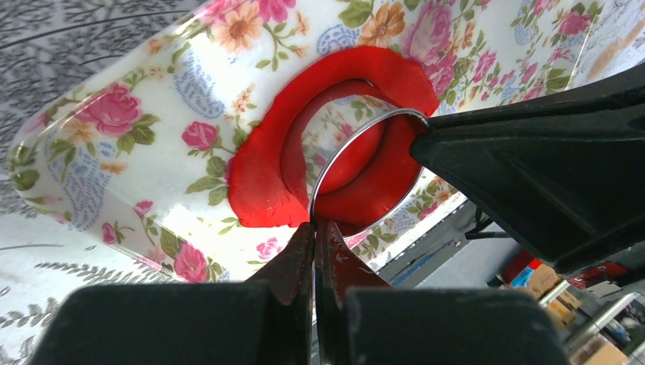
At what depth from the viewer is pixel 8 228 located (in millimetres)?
110

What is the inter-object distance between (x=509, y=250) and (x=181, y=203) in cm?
66.1

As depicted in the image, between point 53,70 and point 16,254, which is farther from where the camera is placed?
point 16,254

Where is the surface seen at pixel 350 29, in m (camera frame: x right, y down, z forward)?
(0.011, -0.062, 0.133)

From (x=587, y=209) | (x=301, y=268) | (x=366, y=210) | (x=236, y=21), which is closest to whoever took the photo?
(x=301, y=268)

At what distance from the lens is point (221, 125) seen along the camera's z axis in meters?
0.128

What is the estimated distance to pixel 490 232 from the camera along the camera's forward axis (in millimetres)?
393

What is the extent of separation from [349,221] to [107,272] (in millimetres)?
112

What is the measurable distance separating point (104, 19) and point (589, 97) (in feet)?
0.554

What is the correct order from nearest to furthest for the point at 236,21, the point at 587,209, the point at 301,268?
the point at 301,268 < the point at 236,21 < the point at 587,209

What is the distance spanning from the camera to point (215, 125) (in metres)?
0.127

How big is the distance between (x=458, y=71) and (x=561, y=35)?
0.110m

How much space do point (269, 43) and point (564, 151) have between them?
0.117 m

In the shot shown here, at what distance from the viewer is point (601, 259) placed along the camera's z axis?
123mm

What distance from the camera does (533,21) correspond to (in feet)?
0.662

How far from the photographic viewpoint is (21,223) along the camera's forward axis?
0.365ft

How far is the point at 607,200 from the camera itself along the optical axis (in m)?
0.125

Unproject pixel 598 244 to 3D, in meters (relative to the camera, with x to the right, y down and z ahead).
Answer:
(0.108, 0.024, 0.126)

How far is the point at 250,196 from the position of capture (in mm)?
159

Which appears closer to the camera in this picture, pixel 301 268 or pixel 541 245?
pixel 301 268

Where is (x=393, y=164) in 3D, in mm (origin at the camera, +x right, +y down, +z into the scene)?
(37, -9, 170)

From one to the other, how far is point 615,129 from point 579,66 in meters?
0.241

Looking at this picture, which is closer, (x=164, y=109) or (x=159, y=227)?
(x=164, y=109)
